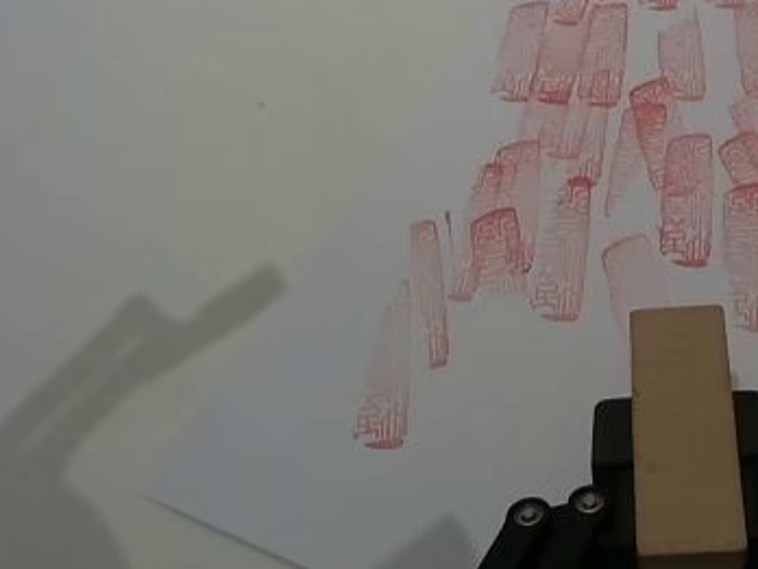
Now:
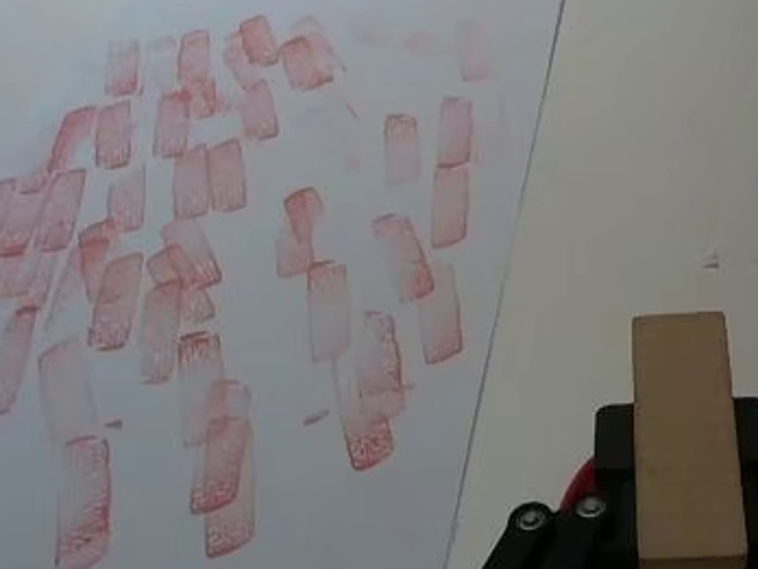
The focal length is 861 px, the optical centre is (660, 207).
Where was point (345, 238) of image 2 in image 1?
out of view
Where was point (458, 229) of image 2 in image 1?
out of view
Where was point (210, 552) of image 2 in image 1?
out of view
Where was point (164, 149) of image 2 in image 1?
out of view
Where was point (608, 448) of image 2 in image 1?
on the gripper
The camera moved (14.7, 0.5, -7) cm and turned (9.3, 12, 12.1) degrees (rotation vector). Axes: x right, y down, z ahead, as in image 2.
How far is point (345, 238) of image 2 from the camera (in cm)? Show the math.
Same point in image 1: out of view, so can't triangulate
Estimated depth ≈ 30.1 cm
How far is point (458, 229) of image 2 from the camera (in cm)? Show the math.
Same point in image 1: out of view, so can't triangulate
Estimated depth ≈ 30.2 cm
